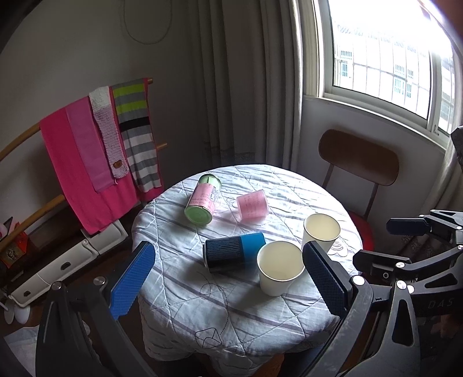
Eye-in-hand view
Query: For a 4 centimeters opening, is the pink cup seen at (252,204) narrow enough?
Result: No
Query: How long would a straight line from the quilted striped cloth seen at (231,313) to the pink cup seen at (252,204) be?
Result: Approx. 23.6 centimeters
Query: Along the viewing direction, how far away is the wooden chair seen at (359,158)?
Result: Approx. 67.1 centimeters
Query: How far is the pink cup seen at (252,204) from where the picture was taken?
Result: Approx. 39.9 centimeters
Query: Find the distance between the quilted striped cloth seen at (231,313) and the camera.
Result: Approx. 24.4 centimeters
